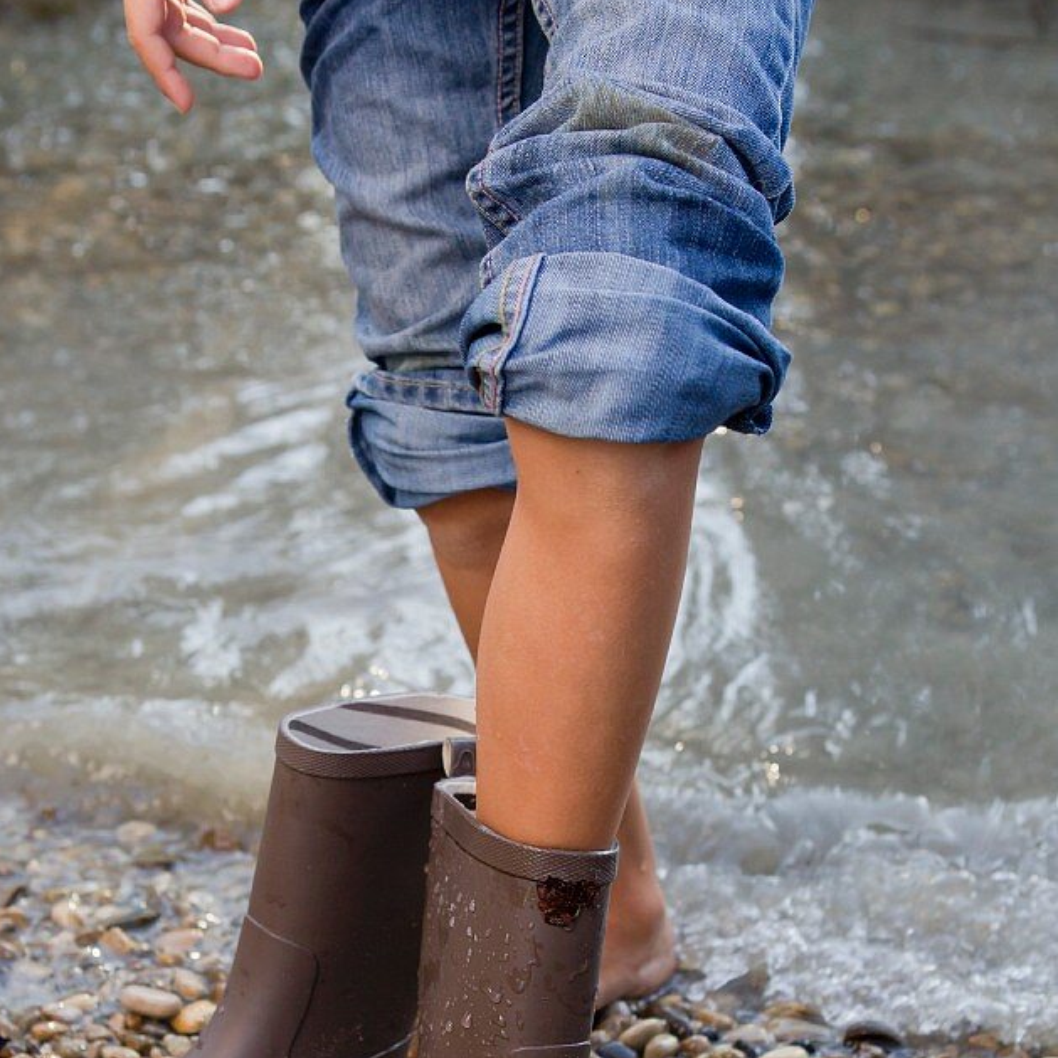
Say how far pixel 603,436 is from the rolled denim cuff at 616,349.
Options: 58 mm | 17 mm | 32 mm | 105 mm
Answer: 32 mm
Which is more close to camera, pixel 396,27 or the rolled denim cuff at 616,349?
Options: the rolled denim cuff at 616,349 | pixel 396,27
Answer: the rolled denim cuff at 616,349
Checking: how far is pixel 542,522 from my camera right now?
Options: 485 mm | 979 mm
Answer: 979 mm
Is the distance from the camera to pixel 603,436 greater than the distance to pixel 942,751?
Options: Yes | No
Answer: No
